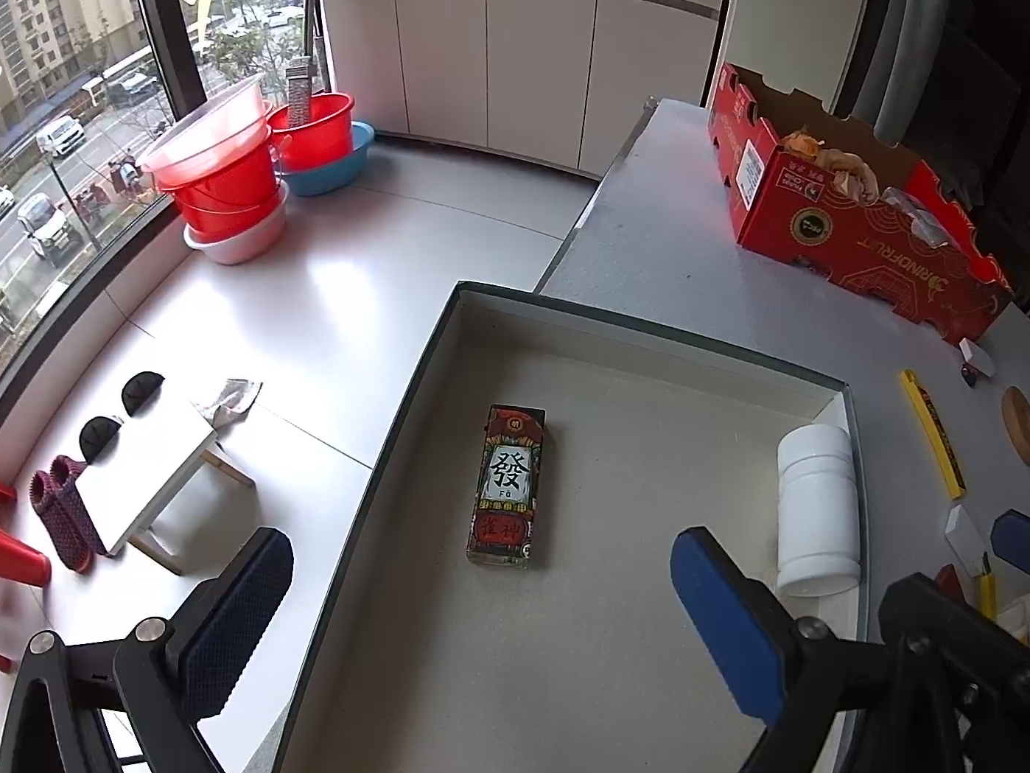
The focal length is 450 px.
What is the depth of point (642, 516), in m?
0.177
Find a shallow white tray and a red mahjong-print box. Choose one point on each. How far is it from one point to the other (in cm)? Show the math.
Shallow white tray: at (551, 706), depth ≈ 13.8 cm
Red mahjong-print box: at (510, 466), depth ≈ 17.8 cm
Offset across the image ≈ 8.7 cm
Depth offset = 17.8 - 13.8 = 4.0 cm
Total distance = √(offset across the image² + depth offset²) = √(8.7² + 4.0²) = 9.6 cm
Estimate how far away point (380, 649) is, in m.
0.150
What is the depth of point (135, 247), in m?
0.946
